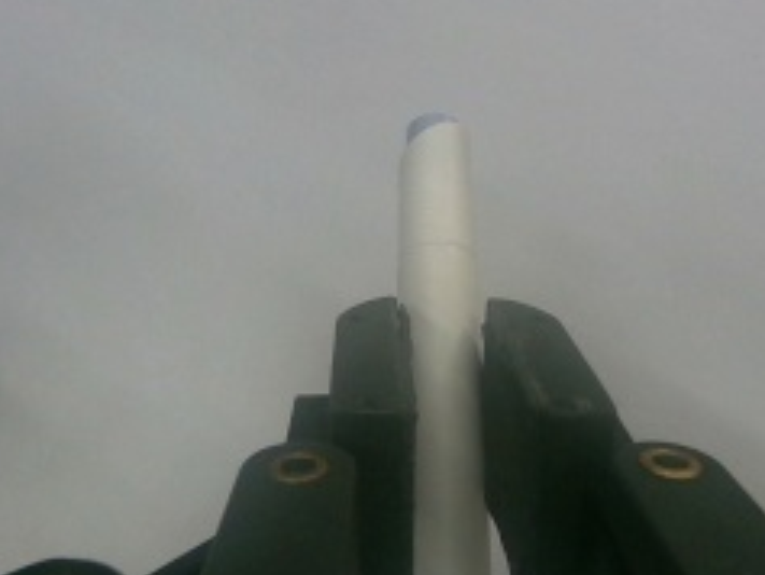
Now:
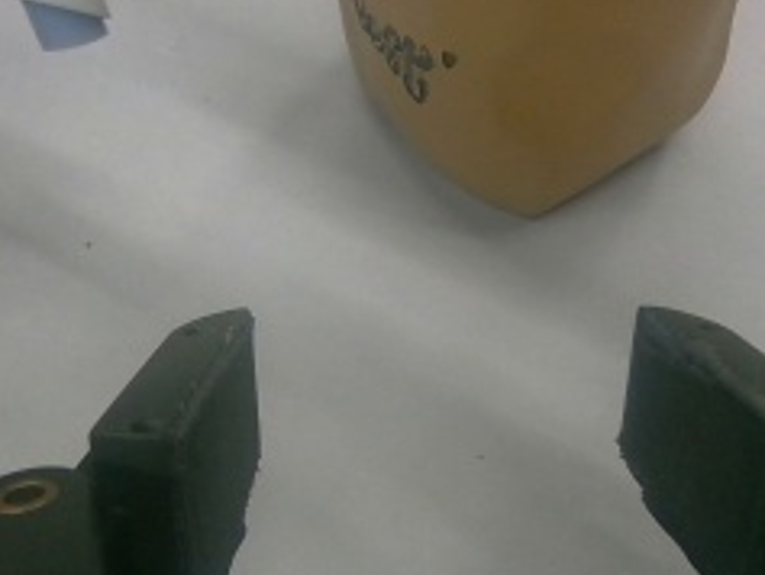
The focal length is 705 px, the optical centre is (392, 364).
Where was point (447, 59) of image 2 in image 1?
out of view
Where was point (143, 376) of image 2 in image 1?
on the gripper
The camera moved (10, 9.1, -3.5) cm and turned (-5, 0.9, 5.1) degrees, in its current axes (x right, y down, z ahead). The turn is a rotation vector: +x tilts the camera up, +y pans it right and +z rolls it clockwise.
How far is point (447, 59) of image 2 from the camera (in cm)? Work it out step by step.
Same point in image 1: out of view, so can't triangulate
Estimated depth ≈ 12.1 cm
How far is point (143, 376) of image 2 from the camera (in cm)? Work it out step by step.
Same point in image 1: it moves with the camera, so can't triangulate
Estimated depth ≈ 8.3 cm
